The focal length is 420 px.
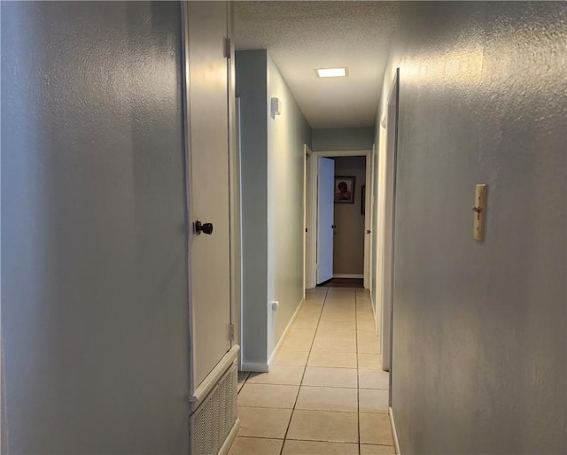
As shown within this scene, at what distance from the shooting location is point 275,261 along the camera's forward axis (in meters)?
3.35

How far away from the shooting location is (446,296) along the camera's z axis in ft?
3.78

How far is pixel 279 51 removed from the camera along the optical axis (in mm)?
2961

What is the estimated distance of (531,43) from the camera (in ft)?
2.19

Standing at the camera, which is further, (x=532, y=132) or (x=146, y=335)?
(x=146, y=335)

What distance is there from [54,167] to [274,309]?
255 cm

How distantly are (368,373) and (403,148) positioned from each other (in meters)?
1.78

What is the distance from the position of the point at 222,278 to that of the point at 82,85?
1.21 meters

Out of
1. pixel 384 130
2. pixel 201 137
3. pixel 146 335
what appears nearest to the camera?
pixel 146 335

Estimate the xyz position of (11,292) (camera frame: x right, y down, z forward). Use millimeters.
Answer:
(-531, 127, 816)

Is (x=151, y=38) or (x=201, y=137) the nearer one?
(x=151, y=38)

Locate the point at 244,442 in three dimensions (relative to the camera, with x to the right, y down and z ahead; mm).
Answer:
(-211, 1147, 2230)

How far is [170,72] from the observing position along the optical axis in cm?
148

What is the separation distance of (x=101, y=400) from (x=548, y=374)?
40.2 inches

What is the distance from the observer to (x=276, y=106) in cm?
318

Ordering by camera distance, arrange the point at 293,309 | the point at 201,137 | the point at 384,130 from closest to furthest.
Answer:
the point at 201,137, the point at 384,130, the point at 293,309

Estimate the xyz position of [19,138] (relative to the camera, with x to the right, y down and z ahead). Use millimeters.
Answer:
(-525, -177, 830)

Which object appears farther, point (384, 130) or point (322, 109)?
point (322, 109)

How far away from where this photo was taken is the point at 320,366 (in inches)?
126

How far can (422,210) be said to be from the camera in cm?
153

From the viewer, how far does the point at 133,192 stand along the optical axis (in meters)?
1.24

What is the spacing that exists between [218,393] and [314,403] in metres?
0.88

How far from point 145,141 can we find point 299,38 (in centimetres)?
178
